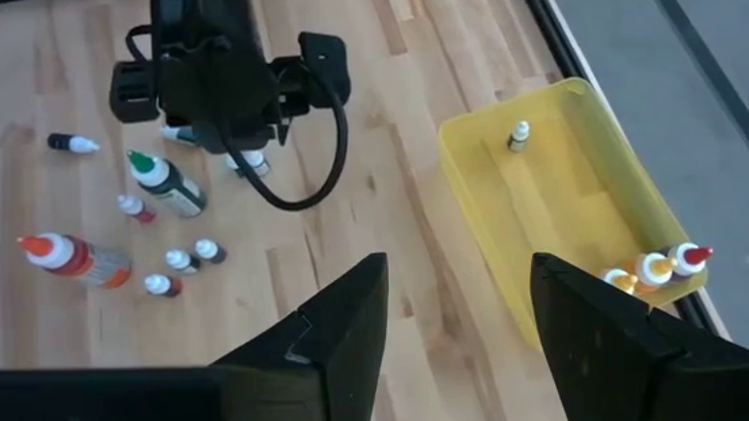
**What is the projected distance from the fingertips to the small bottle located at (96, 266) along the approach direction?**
The approach-axis offset between the TCP and the small bottle located at (96, 266) is 25.5 cm.

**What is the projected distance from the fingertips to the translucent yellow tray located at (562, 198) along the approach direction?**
The approach-axis offset between the TCP and the translucent yellow tray located at (562, 198) is 38.4 cm.

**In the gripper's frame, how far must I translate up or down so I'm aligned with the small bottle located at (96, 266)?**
The TCP, moving up or down in the gripper's frame to center on the small bottle located at (96, 266), needs to go 14.0 cm down.

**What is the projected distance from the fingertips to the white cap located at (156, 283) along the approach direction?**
The approach-axis offset between the TCP and the white cap located at (156, 283) is 26.0 cm.

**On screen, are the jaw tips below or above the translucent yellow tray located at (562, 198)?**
In the photo, the jaw tips are below the translucent yellow tray located at (562, 198).

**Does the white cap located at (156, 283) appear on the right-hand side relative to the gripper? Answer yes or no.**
No

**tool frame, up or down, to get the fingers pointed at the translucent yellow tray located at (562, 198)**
For pointing at the translucent yellow tray located at (562, 198), the required vertical shift in the end effector's frame is down.

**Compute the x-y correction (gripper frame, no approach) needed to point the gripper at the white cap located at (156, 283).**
The in-plane displacement from the gripper axis to the white cap located at (156, 283) amounts to 26.4 cm left and 16.1 cm down.

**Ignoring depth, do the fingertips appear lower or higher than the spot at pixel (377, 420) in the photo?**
The fingertips are higher in the photo.

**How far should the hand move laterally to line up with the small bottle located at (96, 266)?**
Measured left/right from the fingertips, the small bottle located at (96, 266) sits 31.2 cm left.

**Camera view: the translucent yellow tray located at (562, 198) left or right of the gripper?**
The lateral correction needed for the translucent yellow tray located at (562, 198) is to the right.

